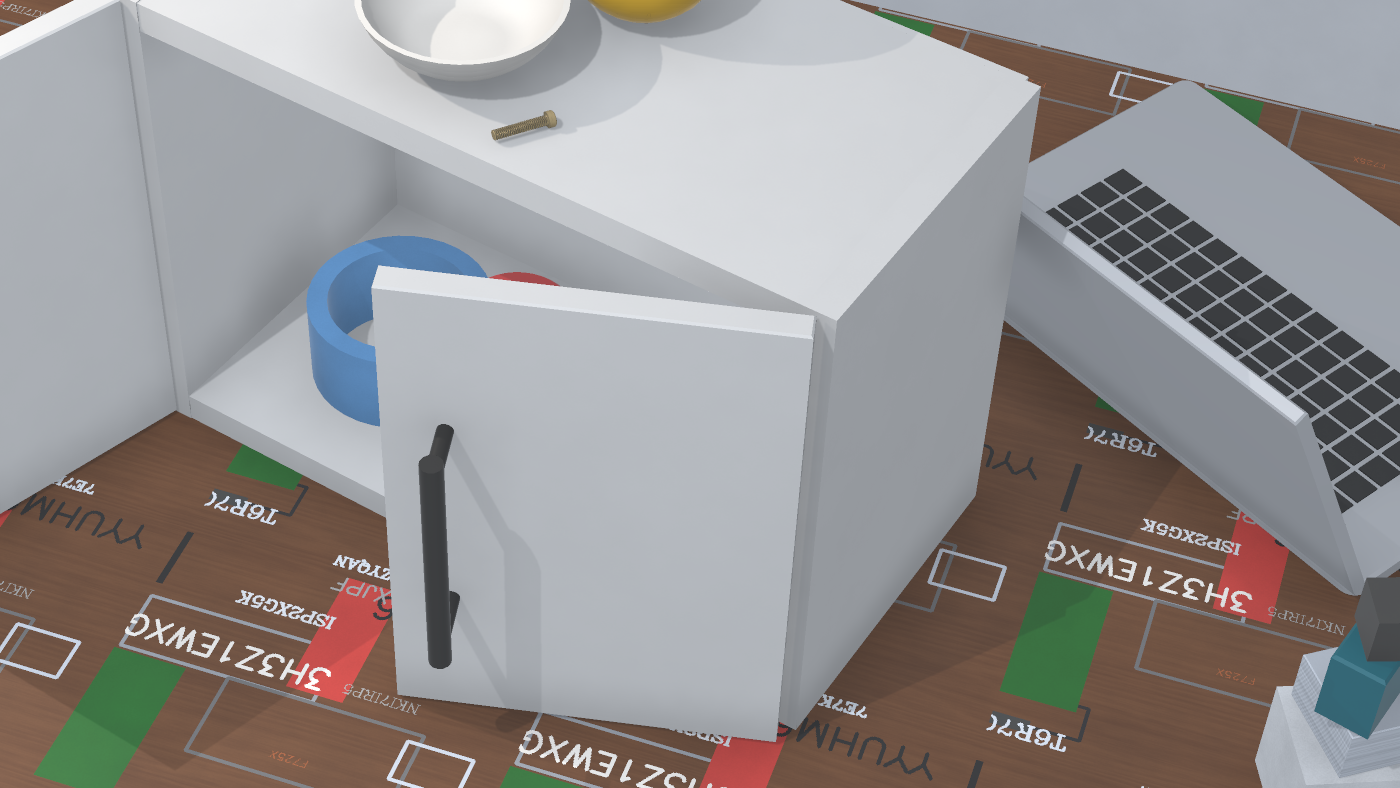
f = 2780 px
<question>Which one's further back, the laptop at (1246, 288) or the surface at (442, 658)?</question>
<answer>The laptop at (1246, 288).</answer>
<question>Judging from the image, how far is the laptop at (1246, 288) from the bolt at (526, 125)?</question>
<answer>52 cm.</answer>
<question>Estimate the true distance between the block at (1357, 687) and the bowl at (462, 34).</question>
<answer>49 cm.</answer>
